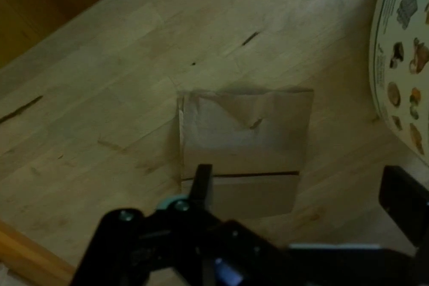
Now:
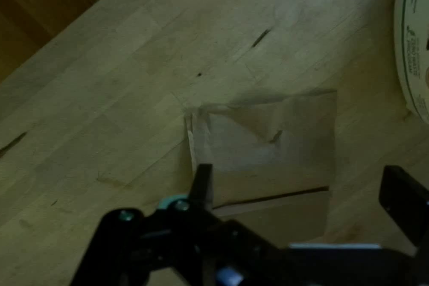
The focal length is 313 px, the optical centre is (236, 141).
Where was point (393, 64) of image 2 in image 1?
[367, 73]
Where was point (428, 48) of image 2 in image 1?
[390, 67]
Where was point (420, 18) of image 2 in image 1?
[388, 39]
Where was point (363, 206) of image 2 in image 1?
[328, 193]
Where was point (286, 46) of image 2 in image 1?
[272, 47]
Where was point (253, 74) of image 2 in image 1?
[240, 68]
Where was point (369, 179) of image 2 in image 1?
[335, 170]
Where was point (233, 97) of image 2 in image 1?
[221, 86]
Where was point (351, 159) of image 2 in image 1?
[321, 150]
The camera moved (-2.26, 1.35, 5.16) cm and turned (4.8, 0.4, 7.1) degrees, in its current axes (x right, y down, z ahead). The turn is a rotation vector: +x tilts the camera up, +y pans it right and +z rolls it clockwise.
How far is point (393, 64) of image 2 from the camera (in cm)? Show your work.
Same point in image 1: (367, 73)
Lens distortion: small
Without the rotation = (367, 73) rotated by (-4.8, -0.4, -7.1) degrees = (355, 85)
Disparity in x = 355 - 393 = -38 px
Pixels from centre = 355 - 236 = 119 px
Depth = (focal length · move right - pixels from centre · move ahead) / disparity = (313 · (-2.26) - 119 · 5.16) / (-38) = (-707.38 - 614.04) / (-38) = -1321.42 / (-38) = 34.8 cm
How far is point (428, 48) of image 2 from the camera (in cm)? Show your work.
Same point in image 1: (390, 67)
Lens distortion: small
Without the rotation = (390, 67) rotated by (-4.8, -0.4, -7.1) degrees = (376, 77)
Disparity in x = 376 - 428 = -52 px
Pixels from centre = 376 - 236 = 140 px
Depth = (focal length · move right - pixels from centre · move ahead) / disparity = (313 · (-2.26) - 140 · 5.16) / (-52) = (-707.38 - 722.4) / (-52) = -1429.78 / (-52) = 27.5 cm
